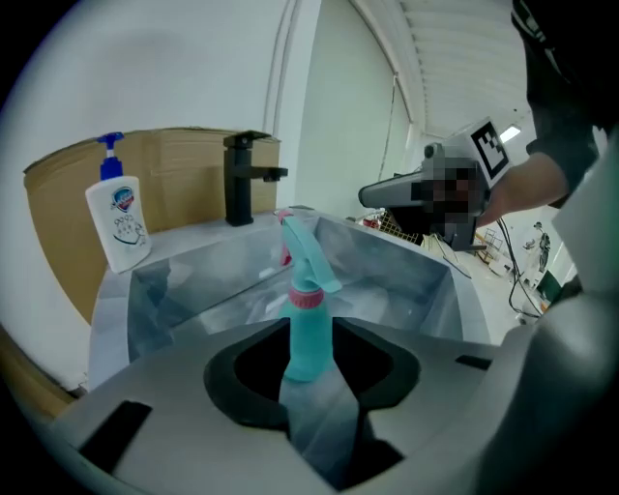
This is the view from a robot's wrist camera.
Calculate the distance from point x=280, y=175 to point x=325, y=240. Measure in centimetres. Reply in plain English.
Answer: distance from point x=280, y=175 to point x=325, y=240 is roughly 26.3 centimetres
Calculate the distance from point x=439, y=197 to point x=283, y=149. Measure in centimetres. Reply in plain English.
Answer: distance from point x=439, y=197 to point x=283, y=149 is roughly 43.0 centimetres
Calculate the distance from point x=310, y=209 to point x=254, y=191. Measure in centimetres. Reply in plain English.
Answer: distance from point x=310, y=209 to point x=254, y=191 is roughly 18.8 centimetres
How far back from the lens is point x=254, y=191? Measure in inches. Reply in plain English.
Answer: Point x=254, y=191 appears at a camera distance of 14.8 inches.
